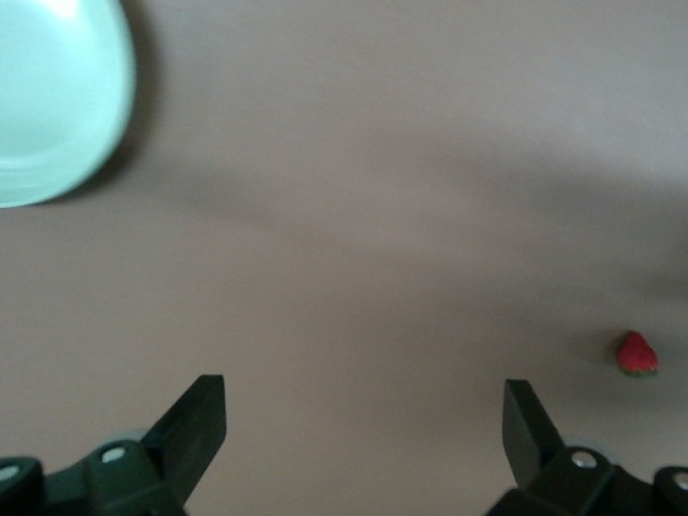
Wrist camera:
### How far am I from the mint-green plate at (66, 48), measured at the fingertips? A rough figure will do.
30 centimetres.

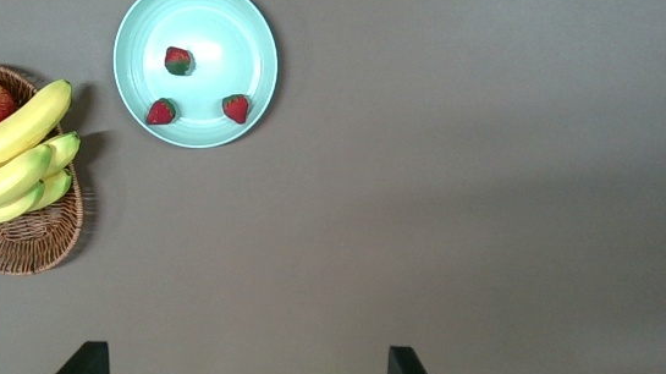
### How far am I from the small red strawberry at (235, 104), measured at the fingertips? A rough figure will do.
44 centimetres.

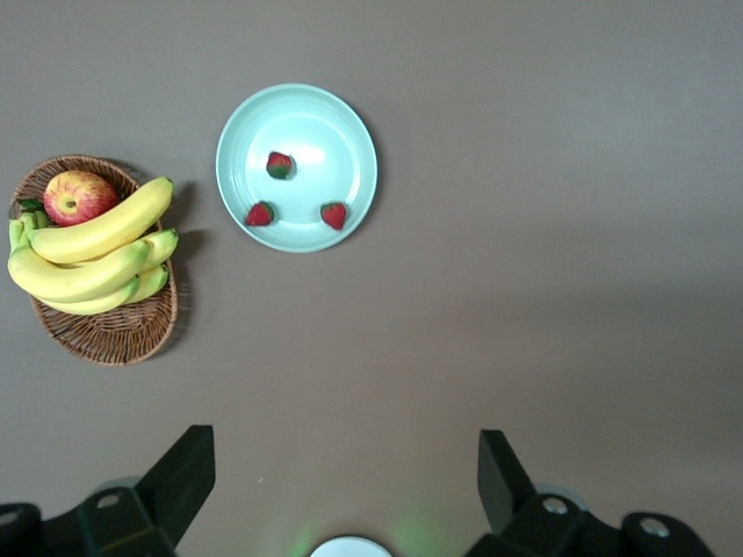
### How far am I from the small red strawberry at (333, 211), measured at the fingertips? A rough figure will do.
42 centimetres.

